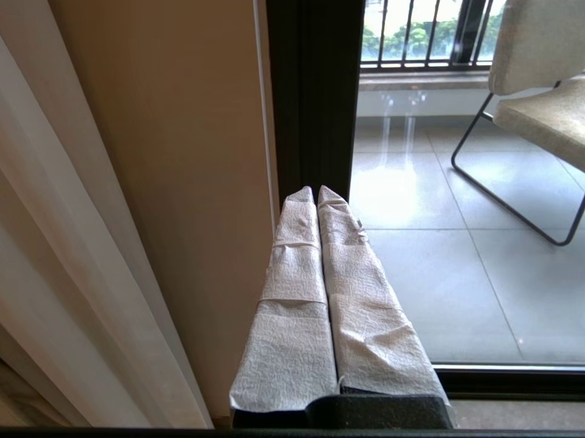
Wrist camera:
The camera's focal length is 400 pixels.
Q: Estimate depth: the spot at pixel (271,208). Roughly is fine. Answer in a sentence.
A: Along the camera's viewing axis, the spot at pixel (271,208) is 55 centimetres out.
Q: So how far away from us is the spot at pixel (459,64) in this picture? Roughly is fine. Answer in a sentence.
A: The spot at pixel (459,64) sits 208 centimetres from the camera.
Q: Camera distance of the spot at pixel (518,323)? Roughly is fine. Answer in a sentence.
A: By my estimate, the spot at pixel (518,323) is 134 centimetres from the camera.
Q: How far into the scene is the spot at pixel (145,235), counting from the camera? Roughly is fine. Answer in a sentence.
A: From where the picture was taken, the spot at pixel (145,235) is about 58 centimetres away.
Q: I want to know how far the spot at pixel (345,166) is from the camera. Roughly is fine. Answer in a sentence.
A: The camera sees the spot at pixel (345,166) at a depth of 66 centimetres.
